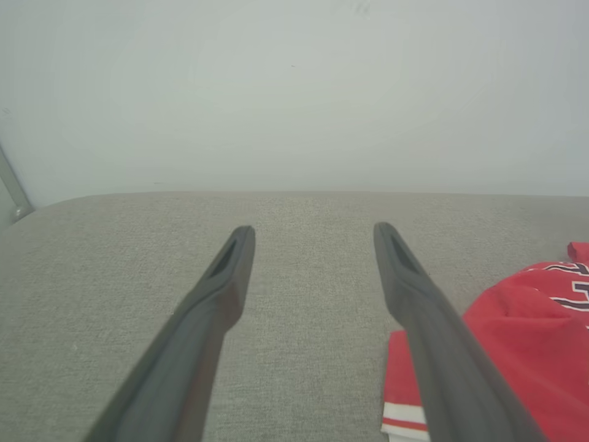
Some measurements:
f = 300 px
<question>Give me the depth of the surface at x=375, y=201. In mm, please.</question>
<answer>Estimated at 431 mm.</answer>
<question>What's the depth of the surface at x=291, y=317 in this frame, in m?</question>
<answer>Around 0.259 m.</answer>
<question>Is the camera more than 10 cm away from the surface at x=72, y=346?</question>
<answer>yes</answer>
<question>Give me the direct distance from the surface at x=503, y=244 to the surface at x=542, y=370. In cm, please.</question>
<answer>roughly 19.4 cm</answer>
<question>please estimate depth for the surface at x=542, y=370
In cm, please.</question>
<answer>18.0 cm or so.</answer>
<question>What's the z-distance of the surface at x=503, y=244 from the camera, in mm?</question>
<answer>About 338 mm.</answer>
